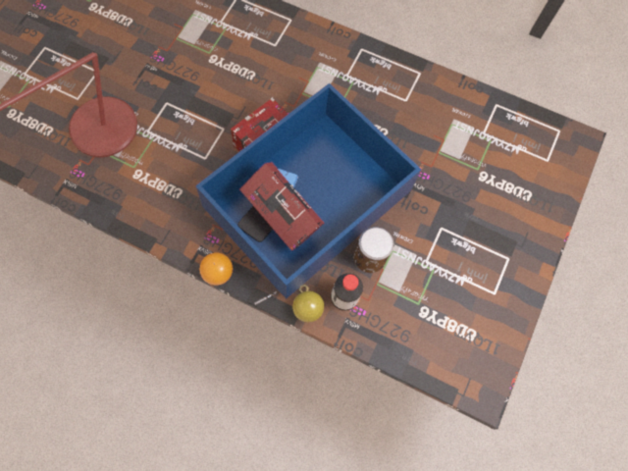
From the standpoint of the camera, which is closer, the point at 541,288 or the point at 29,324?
the point at 541,288

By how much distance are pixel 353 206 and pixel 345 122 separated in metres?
0.21

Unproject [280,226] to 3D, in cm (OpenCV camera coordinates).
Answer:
(-7.5, -2.1, 129.3)

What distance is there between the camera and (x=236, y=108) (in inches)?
58.34

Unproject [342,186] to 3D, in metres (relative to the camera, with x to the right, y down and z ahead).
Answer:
(0.069, -0.117, 1.418)

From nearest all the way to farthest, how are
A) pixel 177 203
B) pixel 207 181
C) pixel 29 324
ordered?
pixel 207 181 < pixel 177 203 < pixel 29 324

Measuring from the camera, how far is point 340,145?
4.776 feet

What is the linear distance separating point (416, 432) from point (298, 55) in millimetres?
1252

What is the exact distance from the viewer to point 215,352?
2006 millimetres

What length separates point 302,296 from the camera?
49.81 inches

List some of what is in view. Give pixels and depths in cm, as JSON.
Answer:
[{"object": "box", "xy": [282, 205], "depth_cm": 128.3}, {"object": "can", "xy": [373, 249], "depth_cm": 125.4}, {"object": "bottle", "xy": [346, 291], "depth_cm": 121.7}]

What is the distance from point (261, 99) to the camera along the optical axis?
1494 mm

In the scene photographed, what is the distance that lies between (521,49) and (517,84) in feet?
0.58

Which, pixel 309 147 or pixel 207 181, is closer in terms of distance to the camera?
pixel 207 181

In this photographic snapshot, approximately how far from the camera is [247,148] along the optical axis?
1.31 m

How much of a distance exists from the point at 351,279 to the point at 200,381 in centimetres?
98.2

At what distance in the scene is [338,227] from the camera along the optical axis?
1.38 meters

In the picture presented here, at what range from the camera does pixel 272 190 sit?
50.57 inches
